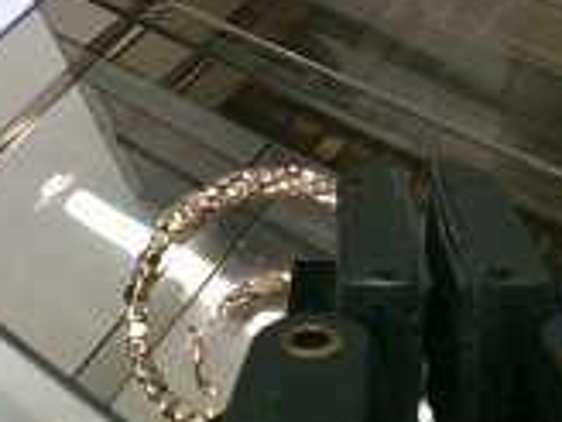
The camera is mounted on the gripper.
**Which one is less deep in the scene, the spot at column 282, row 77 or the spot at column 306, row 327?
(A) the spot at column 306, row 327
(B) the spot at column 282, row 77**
A

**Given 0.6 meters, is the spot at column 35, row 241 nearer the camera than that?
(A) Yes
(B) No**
A

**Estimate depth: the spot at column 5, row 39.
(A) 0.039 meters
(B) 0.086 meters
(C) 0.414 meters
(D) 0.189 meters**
D

